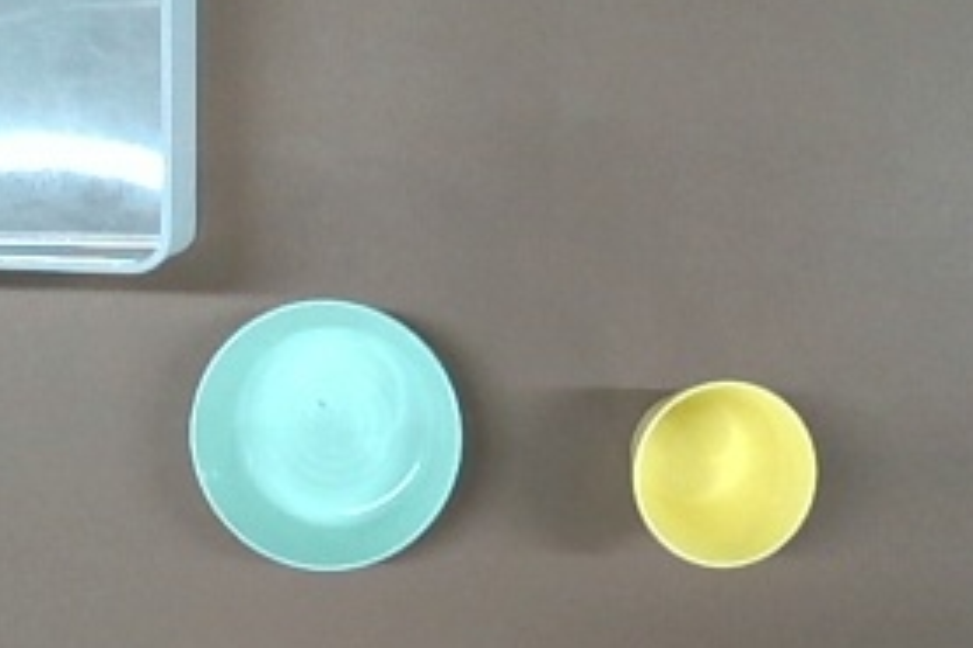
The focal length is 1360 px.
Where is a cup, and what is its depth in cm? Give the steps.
Location: (722, 450)
Opposite edges: (631, 474), (817, 474)
Apparent size = 817 - 631 = 186 px
Actual size ≈ 8.5 cm
Depth = focal length · actual size / apparent size = 1360 · 8.5 / 186 = 62.2 cm
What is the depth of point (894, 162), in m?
0.623
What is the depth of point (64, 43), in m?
0.611
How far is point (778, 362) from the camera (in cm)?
63.6
